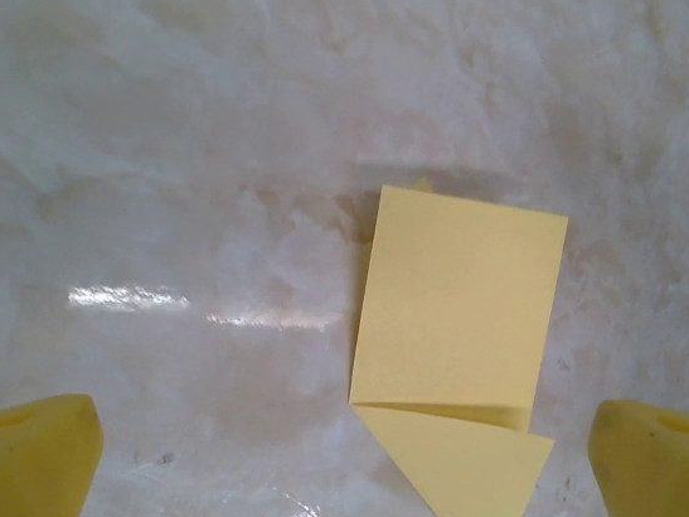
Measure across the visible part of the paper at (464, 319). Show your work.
Physical span: about 15.1 cm
Edges: (438, 516), (480, 202)
Apparent span = sqrt((480 - 438)^2 + (516 - 202)^2) = 317 px
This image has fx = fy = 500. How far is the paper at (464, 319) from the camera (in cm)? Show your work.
Depth = focal length * physical span / apparent span = 500 * 15.1 / 317 = 23.8 cm
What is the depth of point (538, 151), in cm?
29.5
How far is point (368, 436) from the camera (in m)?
0.22
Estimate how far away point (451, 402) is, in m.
0.23
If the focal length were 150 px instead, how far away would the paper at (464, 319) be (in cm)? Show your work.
Depth = focal length * physical span / apparent span = 150 * 15.1 / 317 = 7.1 cm
